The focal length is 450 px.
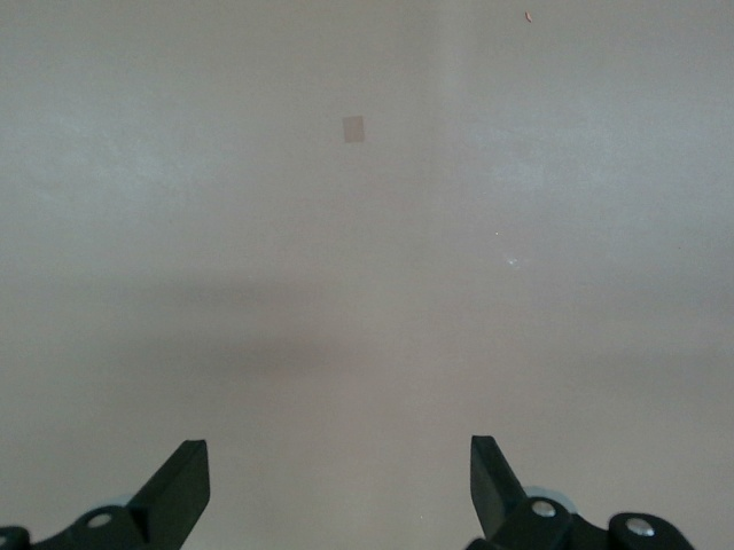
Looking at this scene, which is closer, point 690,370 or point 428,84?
point 428,84

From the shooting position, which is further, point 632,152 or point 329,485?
point 329,485

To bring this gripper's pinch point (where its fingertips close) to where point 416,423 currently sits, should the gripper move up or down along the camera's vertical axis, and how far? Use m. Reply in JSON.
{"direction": "down", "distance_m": 0.123}

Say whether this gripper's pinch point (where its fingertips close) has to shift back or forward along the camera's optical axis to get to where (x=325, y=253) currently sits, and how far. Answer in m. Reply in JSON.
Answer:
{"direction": "forward", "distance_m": 0.381}

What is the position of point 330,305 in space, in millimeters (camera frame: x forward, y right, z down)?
(555, -49, 32)

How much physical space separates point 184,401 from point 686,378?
0.640m

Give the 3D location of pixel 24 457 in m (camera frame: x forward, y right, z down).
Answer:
(0.607, -0.476, 0.245)

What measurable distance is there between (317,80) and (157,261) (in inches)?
11.66

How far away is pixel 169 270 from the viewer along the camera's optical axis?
558 millimetres

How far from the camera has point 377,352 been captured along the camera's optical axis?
562 millimetres

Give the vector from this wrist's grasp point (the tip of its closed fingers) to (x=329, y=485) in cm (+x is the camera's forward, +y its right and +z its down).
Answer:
(42.9, -4.4, 21.3)

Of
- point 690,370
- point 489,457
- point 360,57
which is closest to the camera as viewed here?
point 489,457

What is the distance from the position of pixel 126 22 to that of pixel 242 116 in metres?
0.170

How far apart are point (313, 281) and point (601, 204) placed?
1.163 feet

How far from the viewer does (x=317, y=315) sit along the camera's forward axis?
55.8 cm

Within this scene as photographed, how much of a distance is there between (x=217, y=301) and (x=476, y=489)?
0.479 metres

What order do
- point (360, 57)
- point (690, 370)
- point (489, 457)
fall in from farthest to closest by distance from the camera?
1. point (690, 370)
2. point (360, 57)
3. point (489, 457)

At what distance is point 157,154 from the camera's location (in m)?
0.535

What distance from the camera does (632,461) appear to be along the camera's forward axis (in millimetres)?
566

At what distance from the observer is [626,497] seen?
0.574 meters

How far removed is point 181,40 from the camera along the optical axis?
0.513 m

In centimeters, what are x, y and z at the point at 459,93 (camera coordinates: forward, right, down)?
(50.7, 10.2, -21.4)

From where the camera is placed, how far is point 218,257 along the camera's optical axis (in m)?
0.552

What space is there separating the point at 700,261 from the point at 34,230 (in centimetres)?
81.8

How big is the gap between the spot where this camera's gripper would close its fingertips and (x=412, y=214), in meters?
0.398

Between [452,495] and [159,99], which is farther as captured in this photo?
[452,495]

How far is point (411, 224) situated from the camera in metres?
0.534
